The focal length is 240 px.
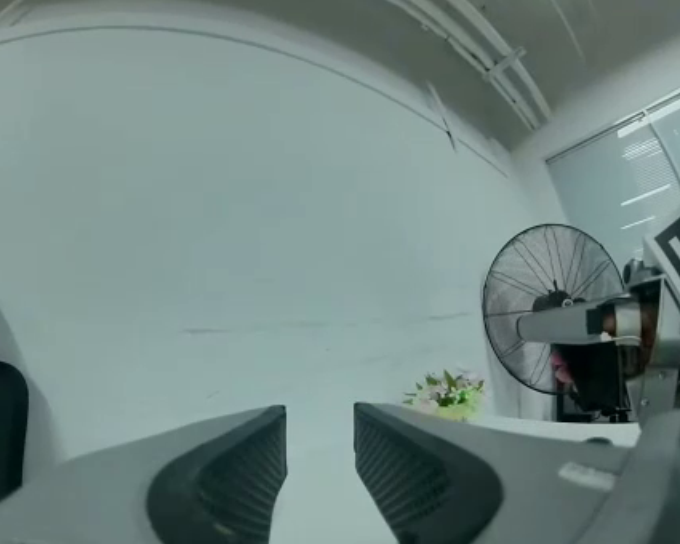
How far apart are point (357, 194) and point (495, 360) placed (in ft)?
3.079

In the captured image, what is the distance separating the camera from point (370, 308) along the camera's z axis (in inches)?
26.09

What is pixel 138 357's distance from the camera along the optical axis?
0.344 meters

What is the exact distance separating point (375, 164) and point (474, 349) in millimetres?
810

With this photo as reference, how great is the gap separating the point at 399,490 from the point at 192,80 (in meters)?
0.946

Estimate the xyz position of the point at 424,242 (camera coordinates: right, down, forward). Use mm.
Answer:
(311, -110, 875)

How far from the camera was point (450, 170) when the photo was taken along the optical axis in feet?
3.858

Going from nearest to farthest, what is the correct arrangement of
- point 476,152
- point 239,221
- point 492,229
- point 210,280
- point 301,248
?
1. point 210,280
2. point 239,221
3. point 301,248
4. point 492,229
5. point 476,152

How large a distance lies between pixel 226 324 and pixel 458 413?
1.902ft

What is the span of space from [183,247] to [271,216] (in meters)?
0.221

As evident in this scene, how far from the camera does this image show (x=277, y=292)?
0.533m

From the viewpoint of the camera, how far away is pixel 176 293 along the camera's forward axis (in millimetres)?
416

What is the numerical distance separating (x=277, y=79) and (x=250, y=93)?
160 millimetres

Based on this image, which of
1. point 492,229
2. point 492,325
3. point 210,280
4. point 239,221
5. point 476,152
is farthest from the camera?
point 476,152

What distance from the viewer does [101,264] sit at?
344 millimetres

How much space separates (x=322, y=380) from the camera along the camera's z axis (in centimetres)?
53.2

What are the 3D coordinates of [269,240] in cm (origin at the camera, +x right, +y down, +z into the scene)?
(-16.6, -7.6, 55.6)

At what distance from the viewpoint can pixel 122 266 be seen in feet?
1.207

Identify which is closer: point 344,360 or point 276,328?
point 276,328

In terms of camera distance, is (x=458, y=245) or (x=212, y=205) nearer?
(x=212, y=205)

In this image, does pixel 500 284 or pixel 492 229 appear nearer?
pixel 500 284

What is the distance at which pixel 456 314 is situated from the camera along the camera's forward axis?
878 mm

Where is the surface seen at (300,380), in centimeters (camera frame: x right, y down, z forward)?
(-8.7, 24.4, 50.5)
